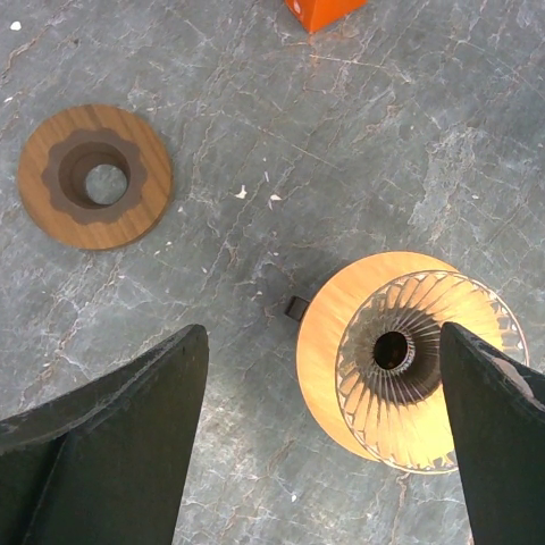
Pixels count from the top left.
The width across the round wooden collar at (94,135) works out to 10.0 centimeters.
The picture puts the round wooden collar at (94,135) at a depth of 33.1 centimeters.
